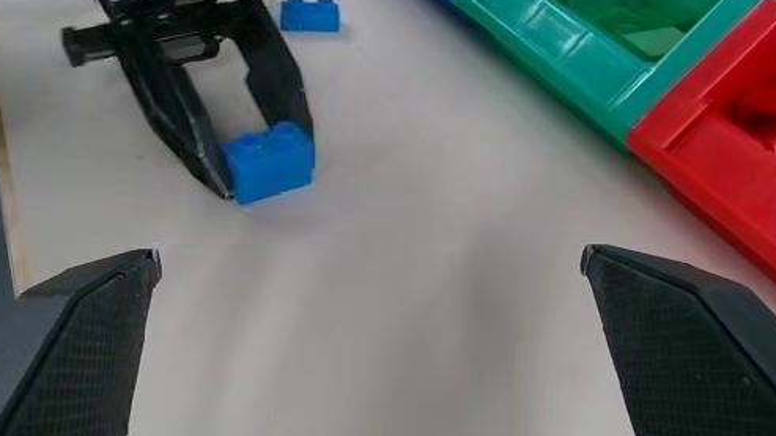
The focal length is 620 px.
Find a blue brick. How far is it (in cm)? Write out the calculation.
Location: (271, 162)
Endpoints: (233, 172), (313, 148)
Size in the image = √((313 − 233)² + (172 − 148)²) = 84 px
Physical size ≈ 3.2 cm
Depth = focal length × physical size ÷ size in the image = 620 × 3.2 ÷ 84 = 23.6 cm
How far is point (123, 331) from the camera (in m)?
0.088
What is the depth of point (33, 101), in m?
0.276
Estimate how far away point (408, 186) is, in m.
0.254
